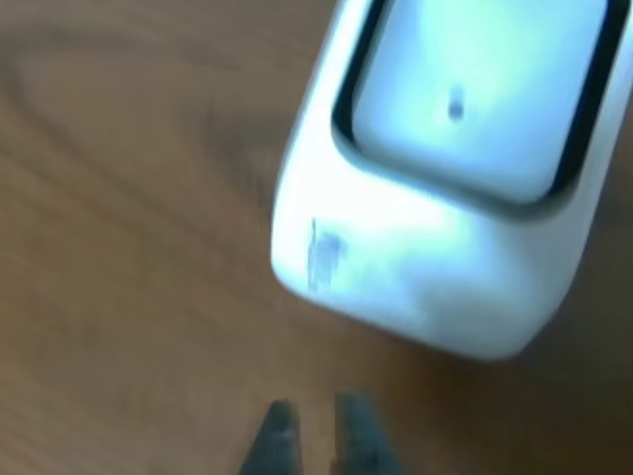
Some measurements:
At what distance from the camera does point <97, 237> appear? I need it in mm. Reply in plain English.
Point <97, 237> lies at roughly 232mm from the camera.
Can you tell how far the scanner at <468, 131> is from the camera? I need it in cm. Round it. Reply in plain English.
From where the picture was taken, the scanner at <468, 131> is about 17cm away.
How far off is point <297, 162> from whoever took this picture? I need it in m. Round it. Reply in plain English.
Along the camera's viewing axis, point <297, 162> is 0.18m out.
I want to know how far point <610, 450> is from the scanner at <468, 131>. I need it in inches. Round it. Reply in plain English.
In the real scene, point <610, 450> and the scanner at <468, 131> are separated by 5in, point to point.
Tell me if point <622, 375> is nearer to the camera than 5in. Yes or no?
no
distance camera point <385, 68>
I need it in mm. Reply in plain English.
Relative to the camera, point <385, 68> sits at a depth of 178mm.
